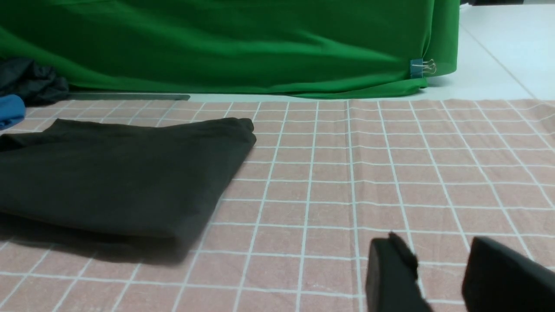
the spot at pixel column 389, row 24 distance to camera: 23.7 inches
Distance (the spot at pixel column 533, row 91, the spot at pixel column 509, row 114): 4.4 inches
camera depth of the spot at pixel column 160, row 24: 25.8 inches
depth at the spot at pixel column 307, row 34: 24.8 inches
